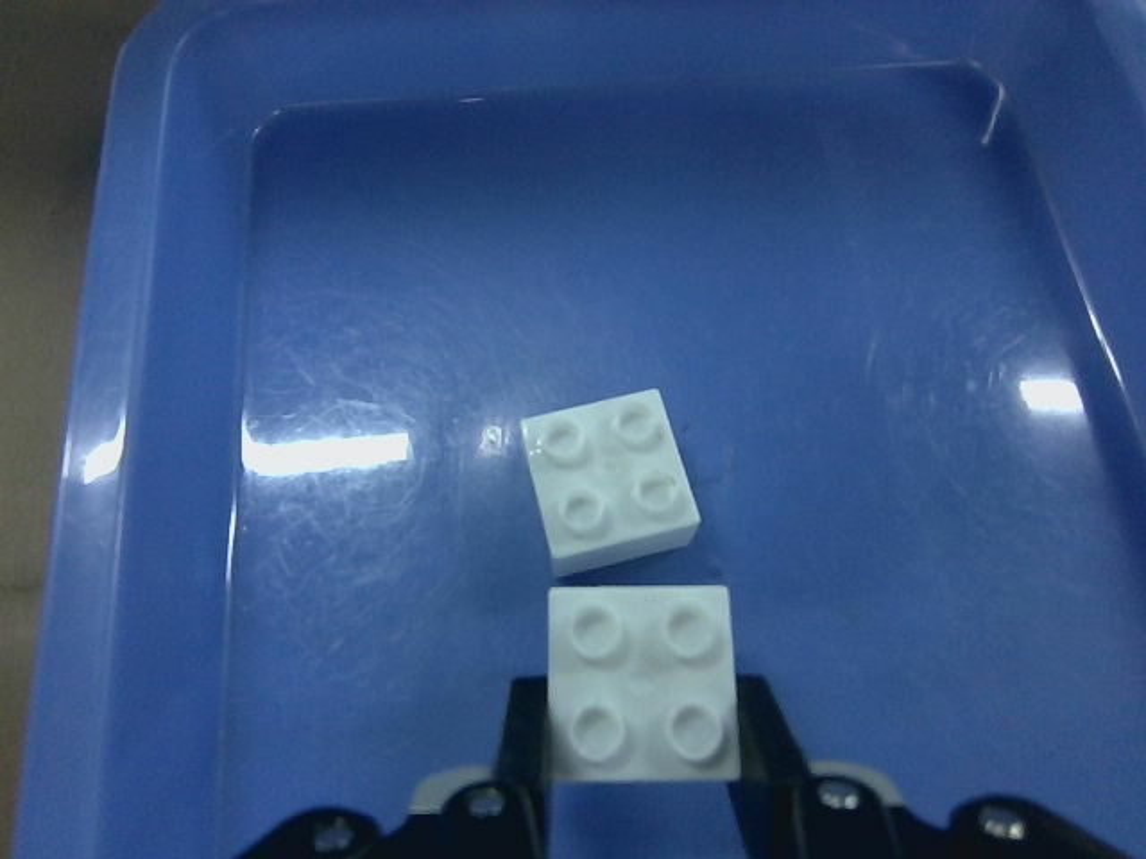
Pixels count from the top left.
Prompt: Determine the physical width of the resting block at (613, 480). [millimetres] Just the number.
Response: 32

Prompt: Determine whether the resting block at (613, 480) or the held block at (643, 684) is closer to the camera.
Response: held block

